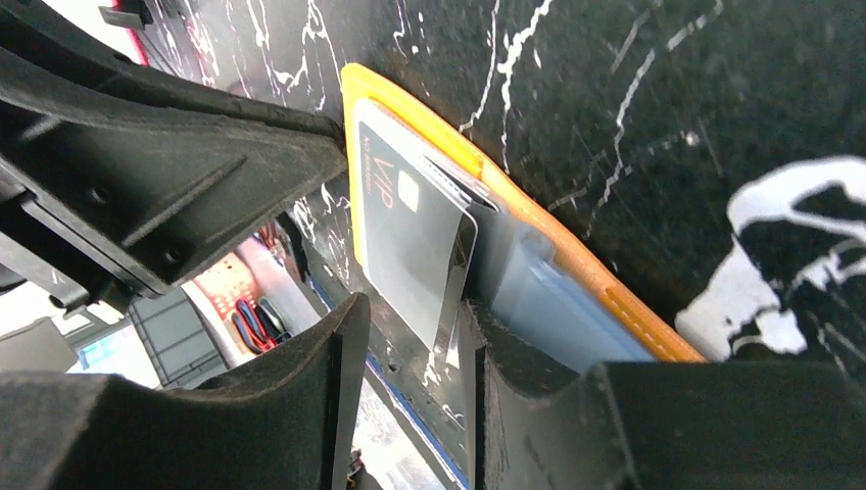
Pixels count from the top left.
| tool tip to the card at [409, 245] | 1.9 centimetres. |
